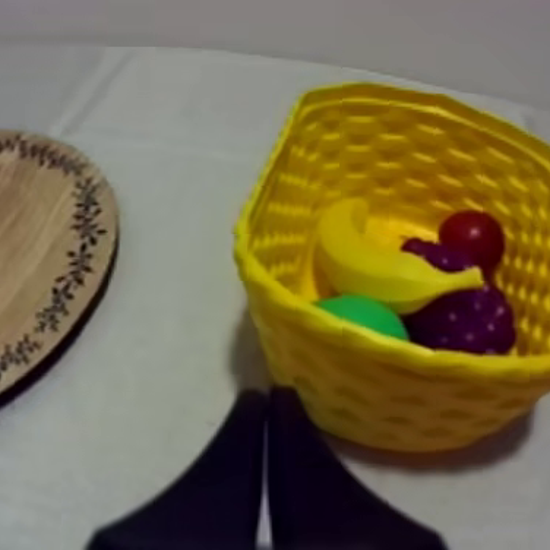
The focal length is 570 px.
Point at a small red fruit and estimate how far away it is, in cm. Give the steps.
Location: (471, 234)
Endpoints: (449, 217), (502, 254)
Size in pixels = sqrt((502 - 449)^2 + (254 - 217)^2) = 65 px
True size: about 4.4 cm
Distance from the camera = focal length * true size / size in pixels = 570 * 4.4 / 65 = 38.6 cm
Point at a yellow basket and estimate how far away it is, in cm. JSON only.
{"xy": [426, 383], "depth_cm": 21.8}
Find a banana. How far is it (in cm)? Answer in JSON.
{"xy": [373, 264], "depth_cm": 30.5}
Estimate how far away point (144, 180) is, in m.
0.425
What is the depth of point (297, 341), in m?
0.232
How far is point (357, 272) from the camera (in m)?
0.308
